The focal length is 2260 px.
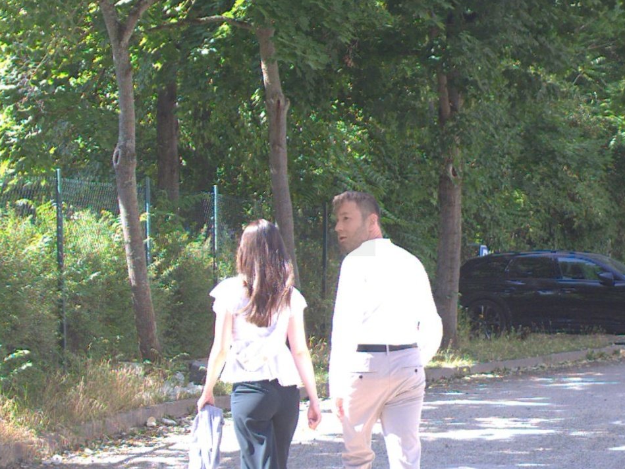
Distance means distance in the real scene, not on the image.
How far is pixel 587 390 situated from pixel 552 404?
180cm

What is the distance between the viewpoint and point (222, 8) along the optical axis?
89.6ft

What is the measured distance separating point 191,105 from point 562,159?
11.1 meters

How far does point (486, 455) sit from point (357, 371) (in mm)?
6308

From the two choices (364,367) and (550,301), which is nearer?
(364,367)

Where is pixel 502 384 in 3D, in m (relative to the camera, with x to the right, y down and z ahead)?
(2.01, 1.57, 23.73)

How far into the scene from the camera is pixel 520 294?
35882mm

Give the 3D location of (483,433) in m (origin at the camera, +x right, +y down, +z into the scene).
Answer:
(1.36, 1.57, 17.81)

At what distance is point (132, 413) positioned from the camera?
18.0 meters

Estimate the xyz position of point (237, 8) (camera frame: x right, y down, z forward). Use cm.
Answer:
(-92, -276, 2792)

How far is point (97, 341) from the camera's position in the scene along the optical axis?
21057 mm

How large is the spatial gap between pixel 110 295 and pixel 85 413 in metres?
2.91

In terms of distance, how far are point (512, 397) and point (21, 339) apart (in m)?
5.94

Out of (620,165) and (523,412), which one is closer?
(523,412)

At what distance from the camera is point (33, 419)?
16.0 m

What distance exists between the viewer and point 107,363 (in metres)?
19.2

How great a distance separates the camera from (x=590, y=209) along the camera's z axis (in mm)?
43141

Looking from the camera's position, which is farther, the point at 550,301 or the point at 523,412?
the point at 550,301

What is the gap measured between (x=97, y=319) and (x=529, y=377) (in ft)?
19.6

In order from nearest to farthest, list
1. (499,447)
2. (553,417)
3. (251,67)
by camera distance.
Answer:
1. (499,447)
2. (553,417)
3. (251,67)

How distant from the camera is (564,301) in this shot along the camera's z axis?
3564cm

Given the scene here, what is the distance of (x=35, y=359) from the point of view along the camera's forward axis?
1758 centimetres

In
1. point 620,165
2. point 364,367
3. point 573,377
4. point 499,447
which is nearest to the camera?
point 364,367
